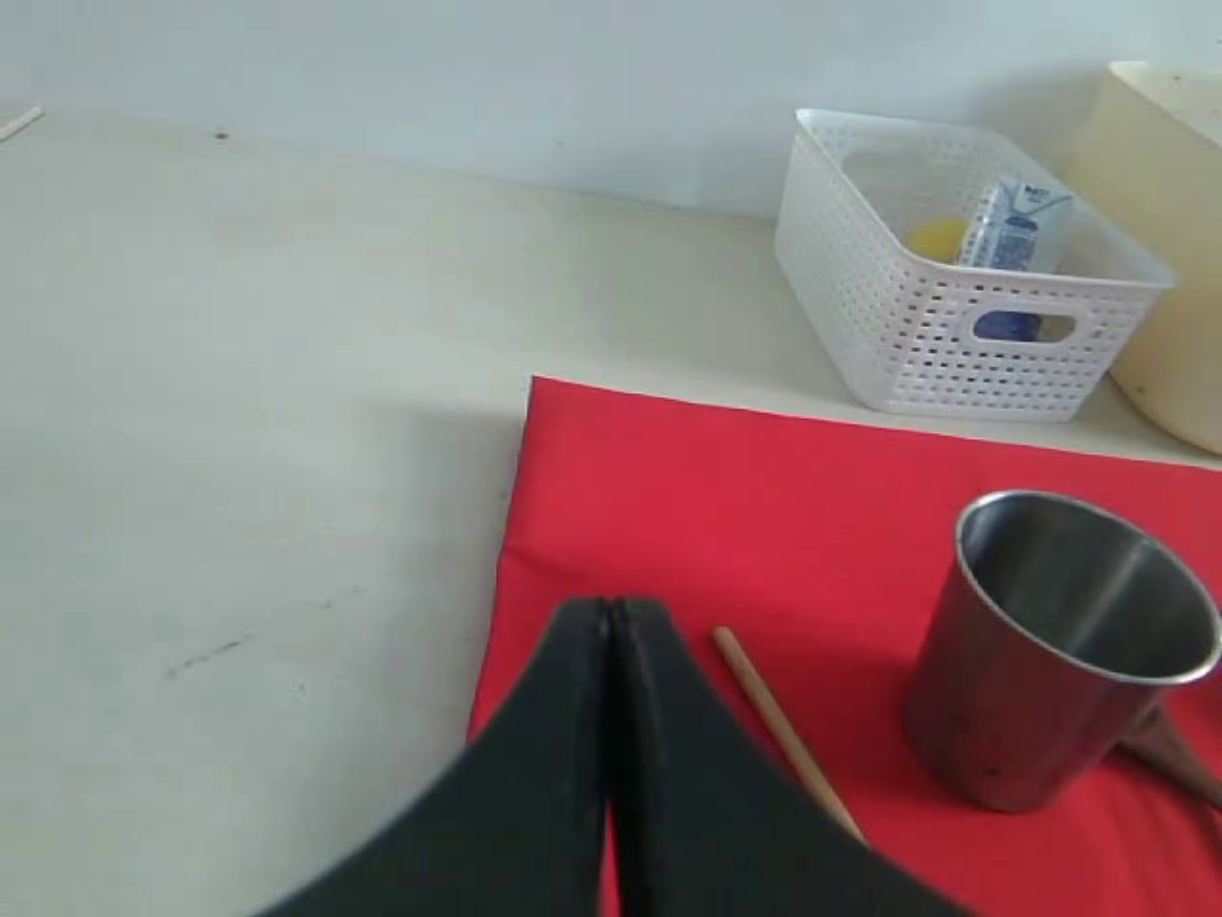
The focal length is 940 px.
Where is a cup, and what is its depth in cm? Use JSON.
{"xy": [1072, 619], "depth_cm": 31.9}
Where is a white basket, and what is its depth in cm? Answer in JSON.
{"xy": [892, 314], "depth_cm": 45.9}
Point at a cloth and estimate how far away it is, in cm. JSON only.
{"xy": [787, 530], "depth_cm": 38.8}
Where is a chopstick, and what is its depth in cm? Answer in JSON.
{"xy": [736, 658], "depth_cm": 33.2}
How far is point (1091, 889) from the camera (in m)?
0.287
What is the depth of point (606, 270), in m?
0.577
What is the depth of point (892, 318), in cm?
45.9
